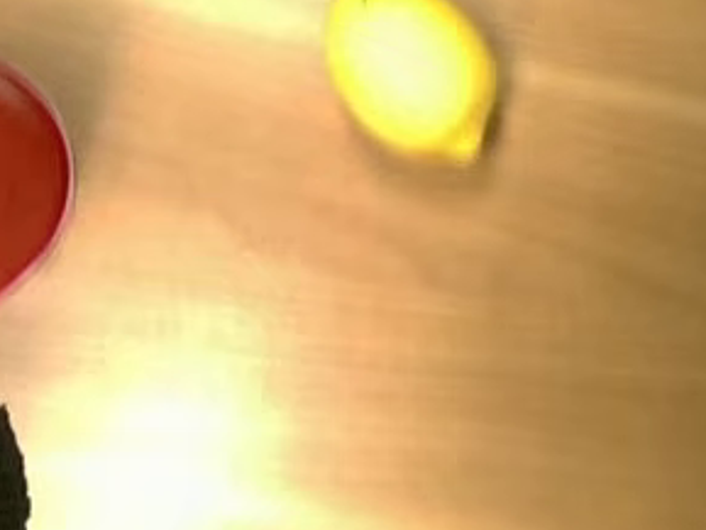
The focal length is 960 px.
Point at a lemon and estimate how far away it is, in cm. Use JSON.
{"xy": [406, 69], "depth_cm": 29.6}
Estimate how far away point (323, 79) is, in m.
0.338
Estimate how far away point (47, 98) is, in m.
0.332
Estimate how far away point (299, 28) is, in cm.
34.1
